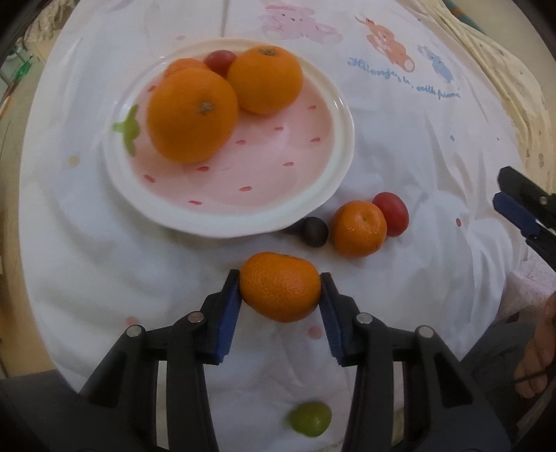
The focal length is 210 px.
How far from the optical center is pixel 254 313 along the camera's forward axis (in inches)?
5.27

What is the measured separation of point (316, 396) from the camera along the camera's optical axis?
0.407 feet

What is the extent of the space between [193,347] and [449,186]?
11.65 inches

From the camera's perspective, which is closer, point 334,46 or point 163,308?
point 163,308

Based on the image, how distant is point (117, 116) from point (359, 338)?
20.2cm

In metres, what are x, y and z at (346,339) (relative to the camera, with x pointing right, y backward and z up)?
(0.025, -0.067, -0.042)

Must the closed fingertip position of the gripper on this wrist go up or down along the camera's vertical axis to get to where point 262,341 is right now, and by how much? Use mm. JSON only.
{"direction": "down", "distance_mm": 45}

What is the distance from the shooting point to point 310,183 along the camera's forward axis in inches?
5.84

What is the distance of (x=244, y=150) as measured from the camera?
0.16 meters

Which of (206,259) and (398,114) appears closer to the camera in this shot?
(206,259)

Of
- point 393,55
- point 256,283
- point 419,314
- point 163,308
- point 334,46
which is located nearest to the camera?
point 256,283

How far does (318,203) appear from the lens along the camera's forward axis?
5.32 inches

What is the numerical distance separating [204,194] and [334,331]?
4.57 inches

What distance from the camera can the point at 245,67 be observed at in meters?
0.13

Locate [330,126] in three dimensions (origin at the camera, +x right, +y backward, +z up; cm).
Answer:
(4.3, -16.6, 8.3)

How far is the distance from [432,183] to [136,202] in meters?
0.28

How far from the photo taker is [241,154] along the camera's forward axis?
158 mm

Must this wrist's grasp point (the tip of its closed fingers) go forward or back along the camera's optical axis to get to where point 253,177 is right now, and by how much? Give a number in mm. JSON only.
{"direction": "forward", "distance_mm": 25}

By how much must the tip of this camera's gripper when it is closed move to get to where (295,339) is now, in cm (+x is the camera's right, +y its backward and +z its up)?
(1.1, -0.1, -4.5)

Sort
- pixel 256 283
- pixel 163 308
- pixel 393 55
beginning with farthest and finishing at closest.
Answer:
pixel 393 55, pixel 163 308, pixel 256 283

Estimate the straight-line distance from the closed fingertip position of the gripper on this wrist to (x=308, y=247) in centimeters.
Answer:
3.7

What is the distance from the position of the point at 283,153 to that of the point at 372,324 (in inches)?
5.47

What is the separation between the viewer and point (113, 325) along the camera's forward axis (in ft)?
0.33

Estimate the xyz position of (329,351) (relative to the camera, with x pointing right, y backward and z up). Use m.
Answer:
(0.036, -0.132, -0.093)

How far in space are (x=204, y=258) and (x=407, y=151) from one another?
223 millimetres

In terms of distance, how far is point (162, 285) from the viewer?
12.0cm
